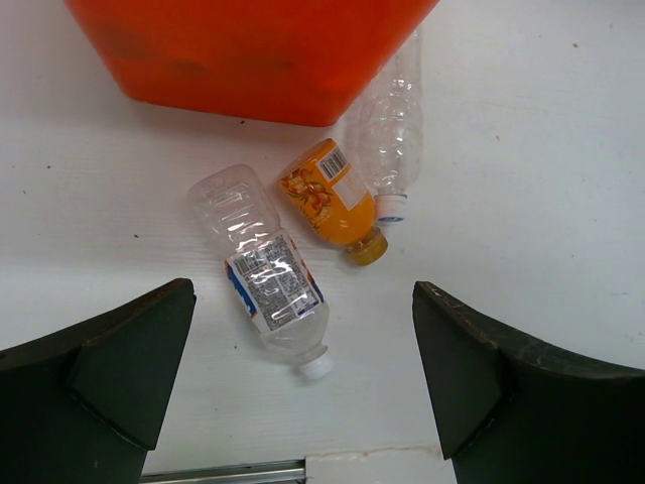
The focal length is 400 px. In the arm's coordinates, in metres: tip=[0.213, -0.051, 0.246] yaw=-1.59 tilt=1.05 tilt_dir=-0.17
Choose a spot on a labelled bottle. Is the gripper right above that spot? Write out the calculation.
Labelled bottle: pixel (267, 272)
Where the gripper would land: (252, 296)
Offset right in the picture ≈ 0.011 m
Offset up in the picture ≈ 0.019 m
Picture right, in the arm's axes = (cos(yaw), sin(yaw)) = (cos(-1.59), sin(-1.59)) = (-0.019, -1.000)
Picture up, in the arm's axes = (-sin(yaw), cos(yaw)) = (1.000, -0.019)
Move = offset right * picture right + offset up * picture up = 0.011 * (-0.019, -1.000) + 0.019 * (1.000, -0.019) = (0.019, -0.011) m
Target = tip + move = (0.213, -0.051) + (0.019, -0.011) = (0.232, -0.062) m
Length of the move = sqrt(0.019^2 + (-0.011)^2) = 0.022 m
Lined up (within 0.02 m)? 0.022 >= 0.02, so no
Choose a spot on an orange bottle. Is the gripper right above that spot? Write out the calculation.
Orange bottle: pixel (324, 186)
Where the gripper would land: (252, 296)
Offset right in the picture ≈ 0.056 m
Offset up in the picture ≈ 0.093 m
Picture right, in the arm's axes = (cos(yaw), sin(yaw)) = (cos(-1.59), sin(-1.59)) = (-0.019, -1.000)
Picture up, in the arm's axes = (-sin(yaw), cos(yaw)) = (1.000, -0.019)
Move = offset right * picture right + offset up * picture up = 0.056 * (-0.019, -1.000) + 0.093 * (1.000, -0.019) = (0.092, -0.058) m
Target = tip + move = (0.213, -0.051) + (0.092, -0.058) = (0.305, -0.109) m
Length of the move = sqrt(0.092^2 + (-0.058)^2) = 0.109 m
Lined up (within 0.02 m)? 0.109 >= 0.02, so no
